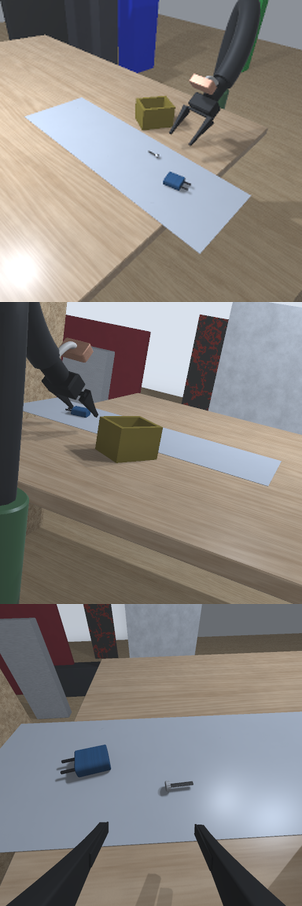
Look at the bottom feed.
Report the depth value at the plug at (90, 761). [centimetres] 20.8 cm
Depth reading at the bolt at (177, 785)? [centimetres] 19.5 cm
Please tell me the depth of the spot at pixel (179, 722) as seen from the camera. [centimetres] 29.9 cm
